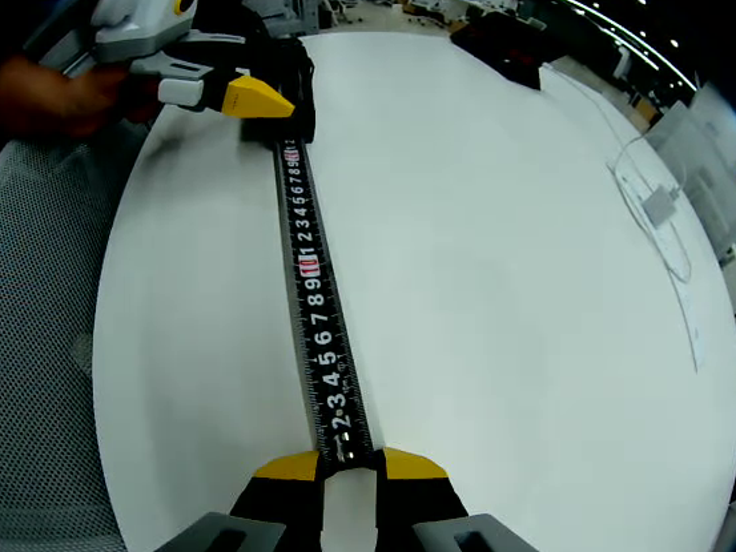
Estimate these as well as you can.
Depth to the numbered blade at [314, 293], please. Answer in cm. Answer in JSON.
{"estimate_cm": 13.5}
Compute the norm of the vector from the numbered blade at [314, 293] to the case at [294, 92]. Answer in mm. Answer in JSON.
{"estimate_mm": 173}
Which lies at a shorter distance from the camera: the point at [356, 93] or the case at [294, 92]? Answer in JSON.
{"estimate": "case at [294, 92]"}
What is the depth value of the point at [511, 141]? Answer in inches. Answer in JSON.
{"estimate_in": 8.7}
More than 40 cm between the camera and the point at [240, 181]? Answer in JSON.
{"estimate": false}
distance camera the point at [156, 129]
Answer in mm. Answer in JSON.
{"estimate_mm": 247}
